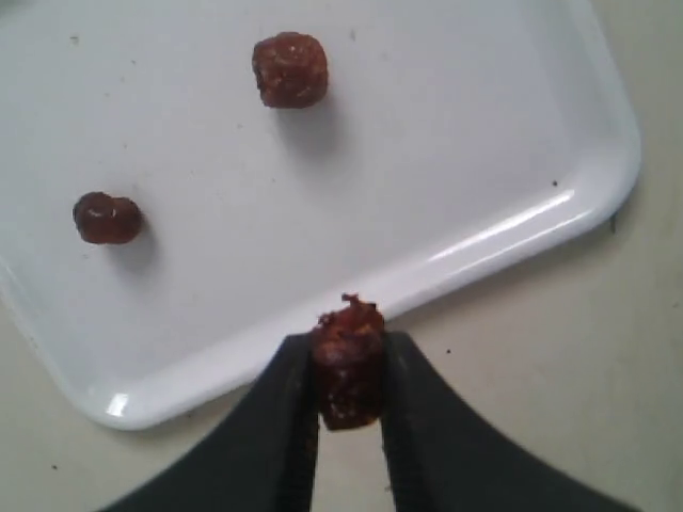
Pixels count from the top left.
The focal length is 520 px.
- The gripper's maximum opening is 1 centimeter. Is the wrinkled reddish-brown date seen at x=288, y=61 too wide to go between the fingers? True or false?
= True.
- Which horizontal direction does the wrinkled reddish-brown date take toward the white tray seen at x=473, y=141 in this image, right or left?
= right
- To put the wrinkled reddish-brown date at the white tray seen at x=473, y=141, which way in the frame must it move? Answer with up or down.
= down
